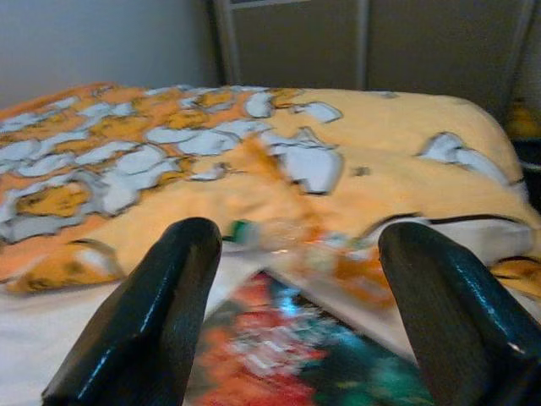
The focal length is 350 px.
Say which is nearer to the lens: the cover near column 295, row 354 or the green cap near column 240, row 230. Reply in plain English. The cover is in front.
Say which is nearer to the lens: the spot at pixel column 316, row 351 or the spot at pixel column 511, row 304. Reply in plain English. The spot at pixel column 511, row 304 is in front.
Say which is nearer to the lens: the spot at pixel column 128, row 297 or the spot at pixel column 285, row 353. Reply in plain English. The spot at pixel column 128, row 297 is in front.
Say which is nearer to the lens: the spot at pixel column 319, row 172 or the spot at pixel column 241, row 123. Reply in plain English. The spot at pixel column 319, row 172 is in front.
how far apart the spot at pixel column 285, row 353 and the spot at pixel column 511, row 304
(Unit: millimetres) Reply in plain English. It's about 247 mm.
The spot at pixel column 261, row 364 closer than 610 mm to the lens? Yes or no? Yes.
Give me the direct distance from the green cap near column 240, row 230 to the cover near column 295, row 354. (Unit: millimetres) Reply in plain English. 141 mm
